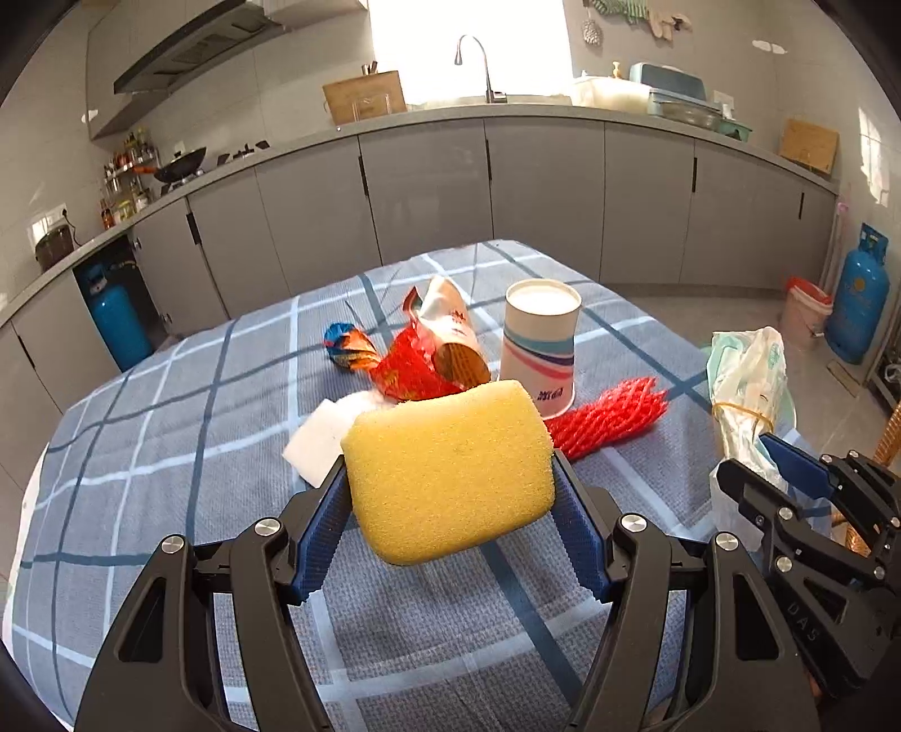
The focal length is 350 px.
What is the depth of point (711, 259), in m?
1.145
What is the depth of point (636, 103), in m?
0.825
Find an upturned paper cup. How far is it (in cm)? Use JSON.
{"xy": [540, 343], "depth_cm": 21.9}
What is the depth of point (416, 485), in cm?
10.1
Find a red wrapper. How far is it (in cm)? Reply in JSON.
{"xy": [419, 363], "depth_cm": 23.1}
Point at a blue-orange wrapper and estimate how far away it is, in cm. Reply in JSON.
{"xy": [349, 347], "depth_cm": 29.7}
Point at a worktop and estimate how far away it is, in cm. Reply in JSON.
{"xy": [168, 450], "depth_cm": 25.6}
